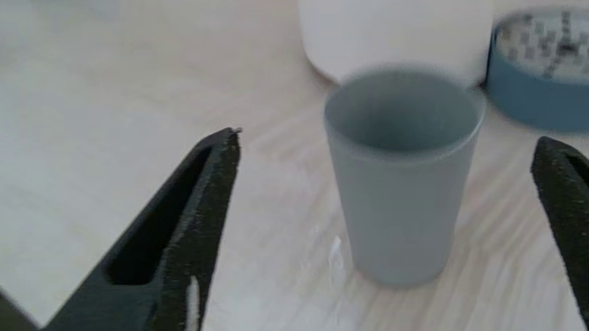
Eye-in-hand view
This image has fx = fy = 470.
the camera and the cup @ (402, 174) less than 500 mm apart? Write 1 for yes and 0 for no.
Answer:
1
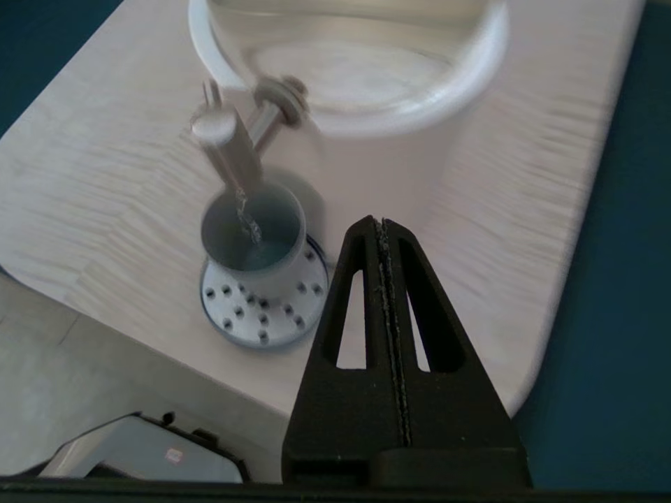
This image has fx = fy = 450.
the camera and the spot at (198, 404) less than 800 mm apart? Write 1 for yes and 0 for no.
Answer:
0
